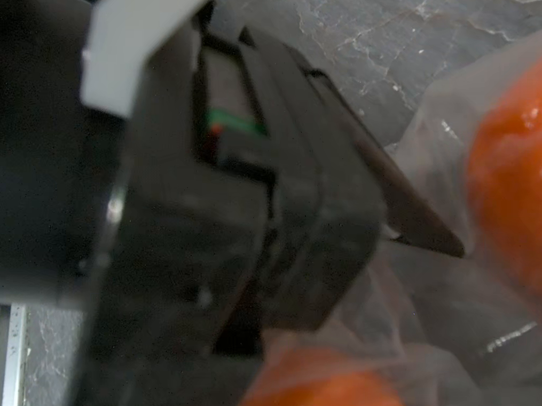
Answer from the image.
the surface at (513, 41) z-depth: 146 mm
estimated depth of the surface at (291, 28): 209 mm
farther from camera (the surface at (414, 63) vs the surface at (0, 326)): The surface at (0, 326)
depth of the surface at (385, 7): 186 mm
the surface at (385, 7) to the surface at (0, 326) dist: 250 mm
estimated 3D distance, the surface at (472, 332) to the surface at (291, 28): 174 mm
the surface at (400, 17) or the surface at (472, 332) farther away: The surface at (400, 17)
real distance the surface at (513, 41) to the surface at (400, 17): 55 mm
